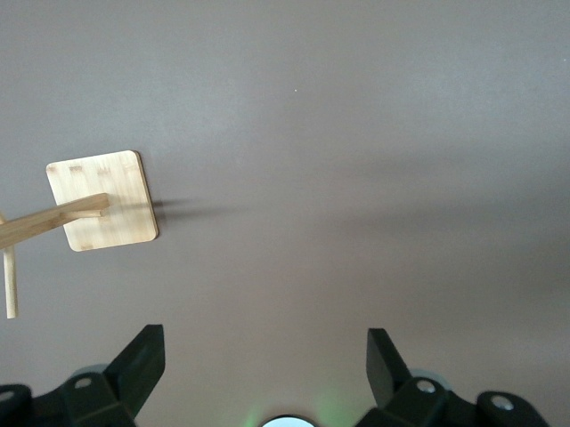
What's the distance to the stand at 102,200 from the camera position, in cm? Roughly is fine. ~57 cm
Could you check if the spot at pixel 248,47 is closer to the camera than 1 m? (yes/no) Yes
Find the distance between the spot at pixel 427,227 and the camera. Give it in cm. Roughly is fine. ~61 cm
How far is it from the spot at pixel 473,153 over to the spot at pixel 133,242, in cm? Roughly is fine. ~61 cm
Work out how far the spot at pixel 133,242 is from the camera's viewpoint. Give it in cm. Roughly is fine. ~61 cm
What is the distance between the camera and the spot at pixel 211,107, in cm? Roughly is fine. ~57 cm
